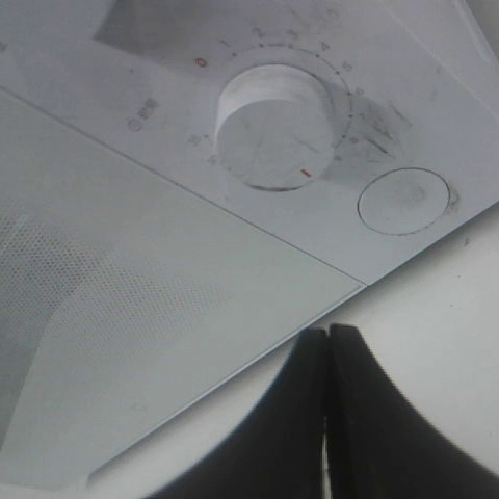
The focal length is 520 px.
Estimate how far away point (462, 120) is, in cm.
17.5
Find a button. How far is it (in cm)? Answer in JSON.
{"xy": [404, 202], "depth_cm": 20.2}
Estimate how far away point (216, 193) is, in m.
0.193
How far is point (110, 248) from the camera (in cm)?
21.4
